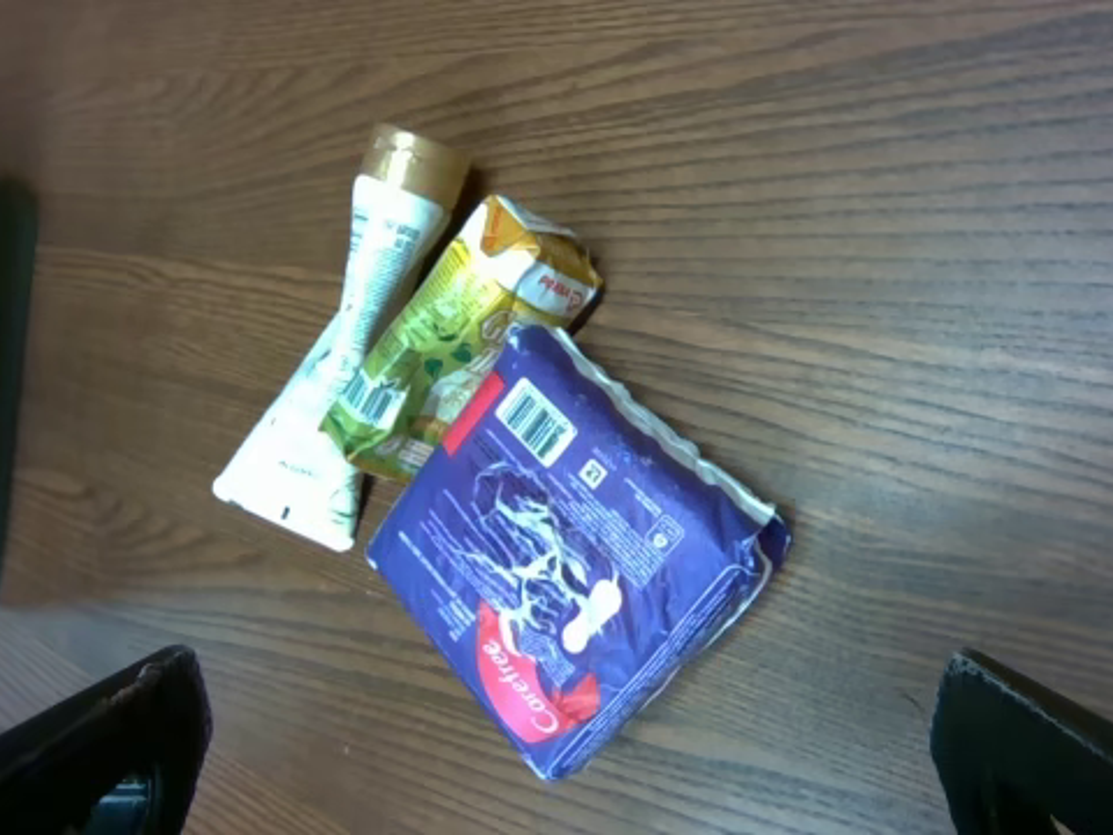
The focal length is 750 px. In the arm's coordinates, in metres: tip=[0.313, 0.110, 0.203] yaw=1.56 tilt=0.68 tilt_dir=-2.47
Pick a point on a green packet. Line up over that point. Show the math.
Green packet: at (513, 274)
Where the gripper would land: (826, 546)
Gap right in the image ≈ -0.109 m
Gap up in the image ≈ 0.107 m
Image right, in the arm's axes = (cos(yaw), sin(yaw)) = (cos(1.56), sin(1.56)) = (0.011, 1.000)
Image up, in the arm's axes = (-sin(yaw), cos(yaw)) = (-1.000, 0.011)
Move = gap right × image right + gap up × image up = -0.109 × (0.011, 1.000) + 0.107 × (-1.000, 0.011) = (-0.108, -0.108) m
Goal = tip + move = (0.313, 0.110) + (-0.108, -0.108) = (0.205, 0.002) m
Length of the move = √((-0.108)² + (-0.108)²) = 0.153 m
Lined up already (within 0.02 m)? 0.153 ≥ 0.02, so no
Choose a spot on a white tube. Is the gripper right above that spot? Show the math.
White tube: at (291, 483)
Where the gripper would land: (826, 546)
Gap right in the image ≈ -0.244 m
Gap up in the image ≈ 0.022 m
Image right, in the arm's axes = (cos(yaw), sin(yaw)) = (cos(1.56), sin(1.56)) = (0.011, 1.000)
Image up, in the arm's axes = (-sin(yaw), cos(yaw)) = (-1.000, 0.011)
Move = gap right × image right + gap up × image up = -0.244 × (0.011, 1.000) + 0.022 × (-1.000, 0.011) = (-0.025, -0.244) m
Goal = tip + move = (0.313, 0.110) + (-0.025, -0.244) = (0.288, -0.134) m
Length of the move = √((-0.025)² + (-0.244)²) = 0.245 m
Lined up (within 0.02 m)? 0.245 ≥ 0.02, so no
